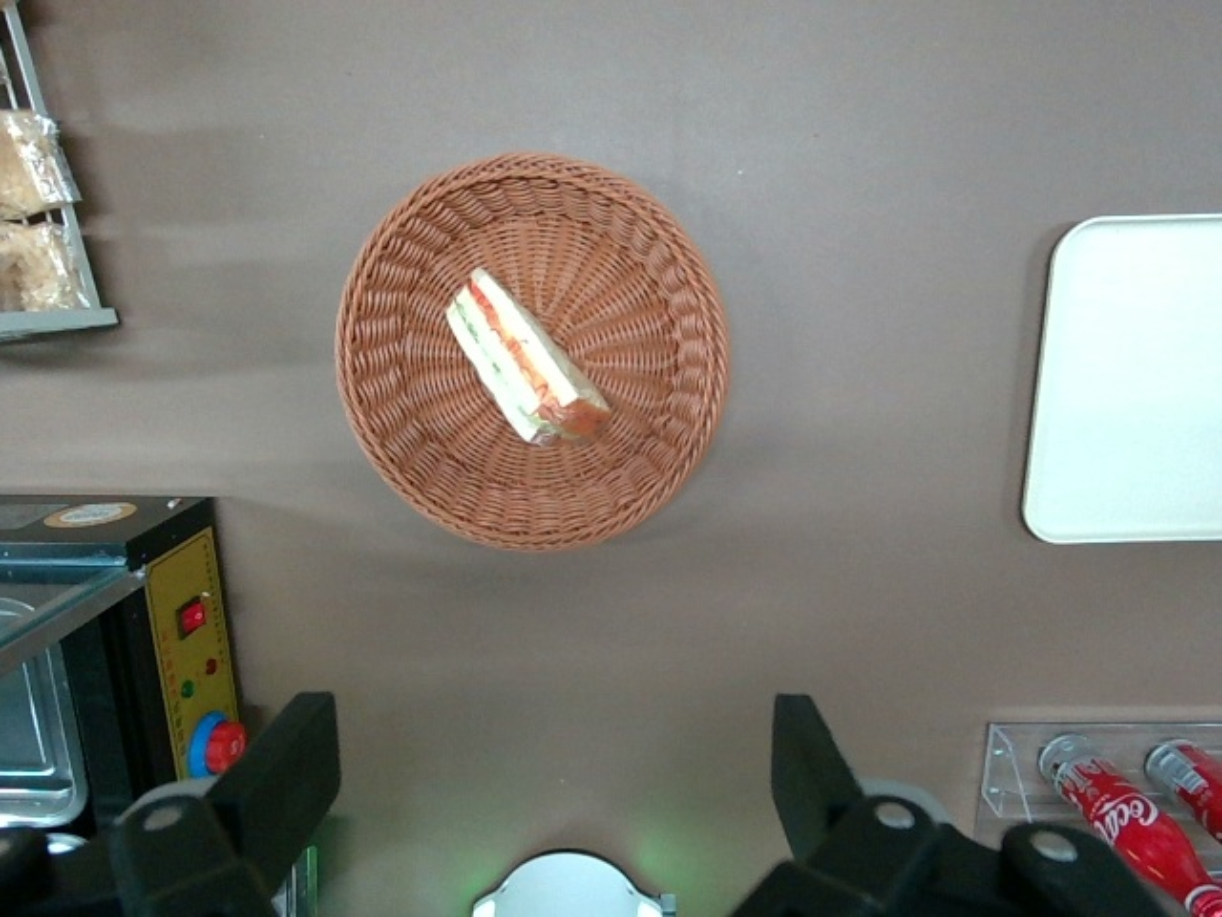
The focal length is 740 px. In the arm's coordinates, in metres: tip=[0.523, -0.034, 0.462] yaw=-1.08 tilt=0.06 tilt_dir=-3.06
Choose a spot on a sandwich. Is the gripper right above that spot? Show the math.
Sandwich: at (520, 358)
Spot straight below the gripper: (611, 410)
Offset right in the image ≈ -0.060 m
Offset up in the image ≈ 0.049 m
Image right, in the arm's axes = (cos(yaw), sin(yaw)) = (cos(-1.08), sin(-1.08)) = (0.471, -0.882)
Image up, in the arm's axes = (-sin(yaw), cos(yaw)) = (0.882, 0.471)
Move = offset right · image right + offset up · image up = -0.060 · (0.471, -0.882) + 0.049 · (0.882, 0.471) = (0.015, 0.076) m
New position = tip + move = (0.523, -0.034) + (0.015, 0.076) = (0.538, 0.042) m
Length of the move = √(0.015² + 0.076²) = 0.077 m
Lined up (within 0.02 m)? 0.077 ≥ 0.02, so no
